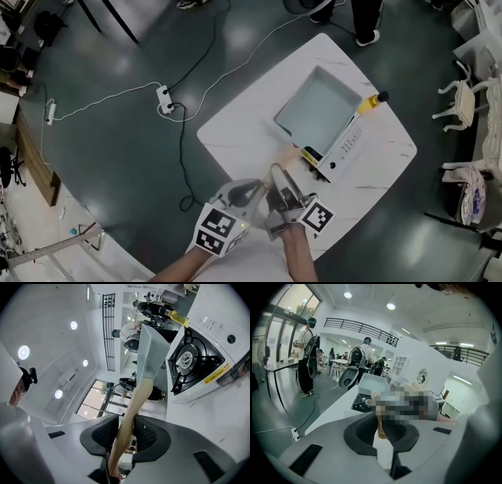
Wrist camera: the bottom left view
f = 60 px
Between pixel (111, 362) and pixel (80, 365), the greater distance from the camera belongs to pixel (111, 362).
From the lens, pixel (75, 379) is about 3.90 meters away.
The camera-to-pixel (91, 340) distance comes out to 3.91 meters.
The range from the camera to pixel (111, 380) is 5.12 meters.
